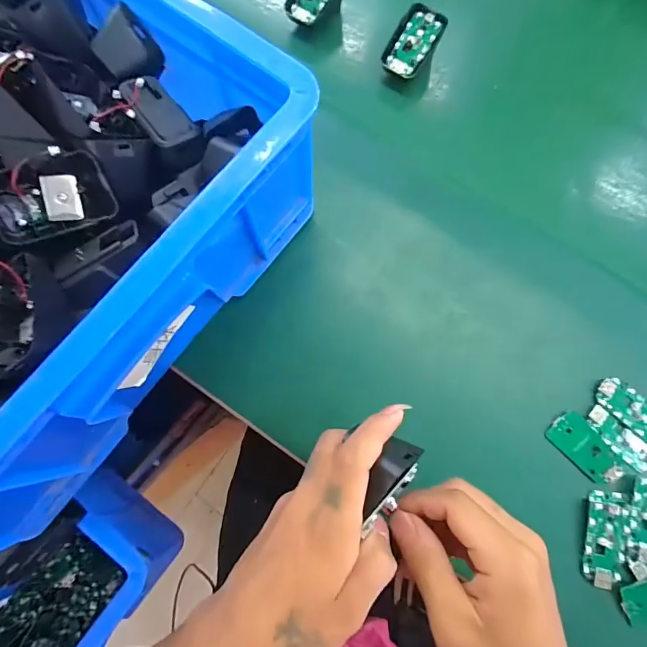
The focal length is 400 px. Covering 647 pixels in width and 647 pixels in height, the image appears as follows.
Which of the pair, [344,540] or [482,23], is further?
[482,23]

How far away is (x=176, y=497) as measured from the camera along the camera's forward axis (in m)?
0.905

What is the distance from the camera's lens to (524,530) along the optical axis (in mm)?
215

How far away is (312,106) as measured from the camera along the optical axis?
249 mm

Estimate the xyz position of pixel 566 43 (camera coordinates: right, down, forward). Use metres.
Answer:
(0.345, -0.396, 0.572)

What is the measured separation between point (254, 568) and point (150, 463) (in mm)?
485

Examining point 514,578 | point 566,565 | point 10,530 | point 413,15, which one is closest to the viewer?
point 514,578

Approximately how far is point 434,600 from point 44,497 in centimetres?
29.1

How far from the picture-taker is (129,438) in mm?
625

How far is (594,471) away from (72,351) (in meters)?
0.394

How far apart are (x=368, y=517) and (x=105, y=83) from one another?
35.3 cm

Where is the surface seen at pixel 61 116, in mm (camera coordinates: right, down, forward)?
(-175, -138, 275)

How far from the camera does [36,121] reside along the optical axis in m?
0.278

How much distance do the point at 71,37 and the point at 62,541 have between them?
1.742 feet

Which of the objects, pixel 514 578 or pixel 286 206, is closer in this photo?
pixel 514 578

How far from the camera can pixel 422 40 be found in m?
0.416

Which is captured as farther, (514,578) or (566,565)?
(566,565)

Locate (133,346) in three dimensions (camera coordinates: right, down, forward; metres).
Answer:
(-0.115, 0.014, 0.245)

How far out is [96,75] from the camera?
0.306 m

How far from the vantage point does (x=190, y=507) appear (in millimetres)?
939

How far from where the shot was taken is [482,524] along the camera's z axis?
0.675ft

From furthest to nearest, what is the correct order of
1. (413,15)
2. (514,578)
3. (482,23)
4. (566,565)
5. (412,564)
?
(482,23) → (413,15) → (566,565) → (412,564) → (514,578)

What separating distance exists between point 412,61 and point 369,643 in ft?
1.928
